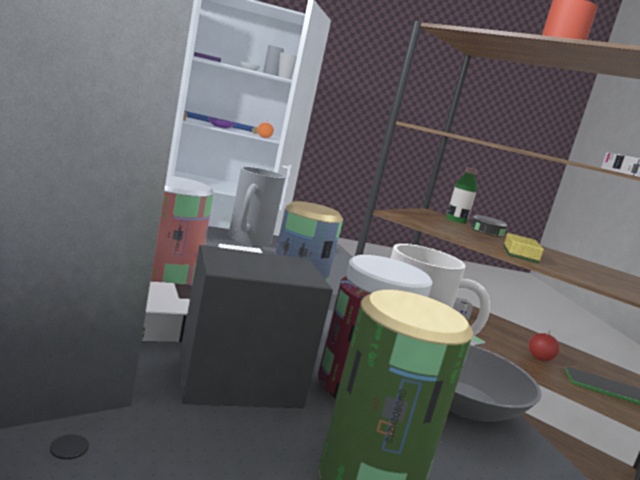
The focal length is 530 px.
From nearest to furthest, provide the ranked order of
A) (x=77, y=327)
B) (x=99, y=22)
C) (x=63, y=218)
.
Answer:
(x=99, y=22)
(x=63, y=218)
(x=77, y=327)

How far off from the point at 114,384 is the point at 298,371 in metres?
0.127

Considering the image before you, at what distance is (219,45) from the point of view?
7.106ft

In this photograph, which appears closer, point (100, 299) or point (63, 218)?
point (63, 218)

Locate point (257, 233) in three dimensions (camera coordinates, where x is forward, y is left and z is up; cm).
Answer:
(79.7, 9.4, 1.0)

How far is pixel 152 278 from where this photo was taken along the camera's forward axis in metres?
0.558

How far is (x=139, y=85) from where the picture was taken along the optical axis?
0.294 meters

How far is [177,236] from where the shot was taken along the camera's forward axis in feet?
1.800

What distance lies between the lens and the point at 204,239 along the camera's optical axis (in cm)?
58.0

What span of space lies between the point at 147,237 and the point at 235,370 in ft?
0.384

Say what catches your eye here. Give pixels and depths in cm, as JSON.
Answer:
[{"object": "can", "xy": [395, 388], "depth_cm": 28.5}, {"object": "mug", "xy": [256, 206], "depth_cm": 78.4}, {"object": "coin", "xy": [69, 446], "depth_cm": 30.7}, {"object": "box", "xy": [252, 329], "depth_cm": 37.1}]

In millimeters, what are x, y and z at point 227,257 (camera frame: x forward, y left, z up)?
(394, 69, -13)

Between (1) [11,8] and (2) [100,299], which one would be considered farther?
(2) [100,299]

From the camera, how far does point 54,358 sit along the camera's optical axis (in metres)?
0.317

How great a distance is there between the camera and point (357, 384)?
0.979 feet

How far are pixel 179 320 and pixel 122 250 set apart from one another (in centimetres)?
14.7

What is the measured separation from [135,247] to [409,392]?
0.602 feet

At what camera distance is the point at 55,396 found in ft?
1.067
